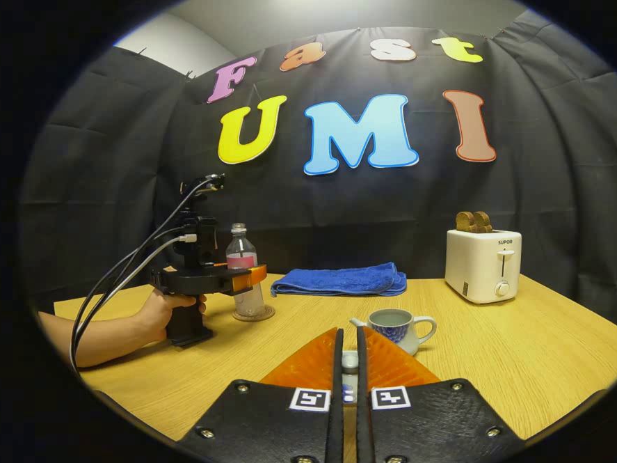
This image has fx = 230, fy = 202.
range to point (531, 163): 0.396 metres.
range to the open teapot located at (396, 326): 0.220 metres.
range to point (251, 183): 0.767 metres.
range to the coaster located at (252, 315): 0.413 metres.
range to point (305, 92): 0.691 metres.
